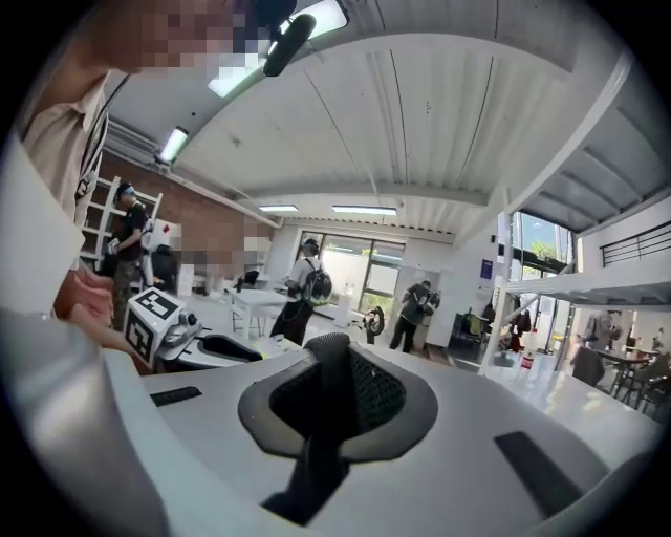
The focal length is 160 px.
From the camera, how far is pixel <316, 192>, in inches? 108 in.
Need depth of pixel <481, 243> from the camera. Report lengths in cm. 314 cm.
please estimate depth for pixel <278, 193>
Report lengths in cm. 312 cm.
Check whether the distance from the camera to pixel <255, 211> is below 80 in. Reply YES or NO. NO.
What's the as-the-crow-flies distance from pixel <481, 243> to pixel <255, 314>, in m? 4.86 m.
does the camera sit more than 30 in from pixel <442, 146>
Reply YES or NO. YES.
